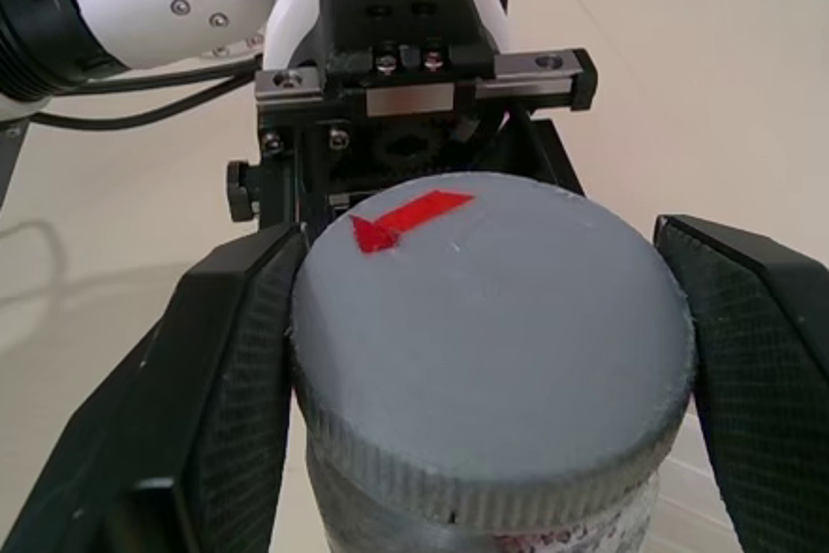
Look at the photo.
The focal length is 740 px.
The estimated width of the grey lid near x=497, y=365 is 4.6 cm.
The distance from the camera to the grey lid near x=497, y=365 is 8.4 cm.
